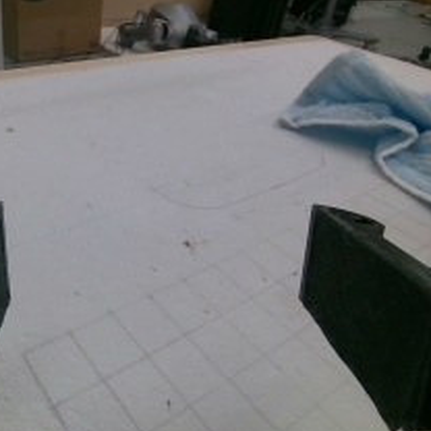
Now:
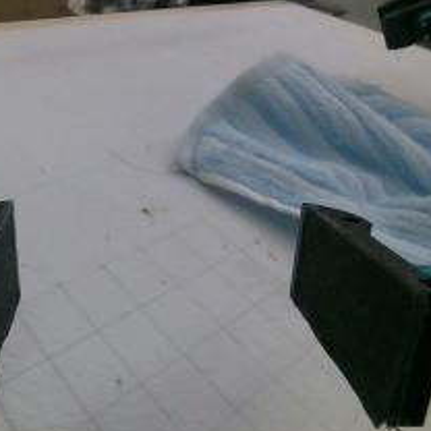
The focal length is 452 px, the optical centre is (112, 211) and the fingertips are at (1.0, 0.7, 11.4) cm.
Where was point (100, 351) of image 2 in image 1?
[150, 375]
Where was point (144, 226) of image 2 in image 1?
[186, 259]
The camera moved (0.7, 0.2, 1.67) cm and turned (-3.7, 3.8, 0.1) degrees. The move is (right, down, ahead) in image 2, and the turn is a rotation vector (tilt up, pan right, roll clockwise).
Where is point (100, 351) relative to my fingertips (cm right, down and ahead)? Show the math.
Match in image 1: (150, 375)
Lens distortion: small
With the camera's turn undone = (150, 375) rotated by (3.7, -3.8, -0.1) degrees = (120, 342)
Parallax in x = 120 - 100 = 20 px
Pixels from centre = 120 - 112 = 8 px
Depth = (focal length * move right - pixels from centre * move ahead) / parallax = (452 * 0.7 - 8 * 1.67) / 20 = (316.4 - 13.36) / 20 = 303.04 / 20 = 15.2 cm
Right of the camera = (x - centre x) * depth / focal length = (100 - 112) * 15.2 / 452 = -0.4 cm
Down from the camera = (y - centre y) * depth / focal length = (351 - 211) * 15.2 / 452 = 4.7 cm
From the fingertips = (right, down, depth) - fingertips = (-0.4, 4.7, 15.2) - (1.0, 0.7, 11.4) = (-1.4, 4.0, 3.8) cm
Between the fingers? no
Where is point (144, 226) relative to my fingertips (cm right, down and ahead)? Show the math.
Match in image 1: (186, 259)
Lens distortion: small, but the point shifts too little to triangulate reliably
Depth ~ 20.4 cm
Right of the camera = (x - centre x) * depth / focal length = (144 - 112) * 20.4 / 452 = 1.4 cm
Down from the camera = (y - centre y) * depth / focal length = (226 - 211) * 20.4 / 452 = 0.7 cm
From the fingertips = (right, down, depth) - fingertips = (1.4, 0.7, 20.4) - (1.0, 0.7, 11.4) = (0.4, 0.0, 9.0) cm
Between the fingers? no
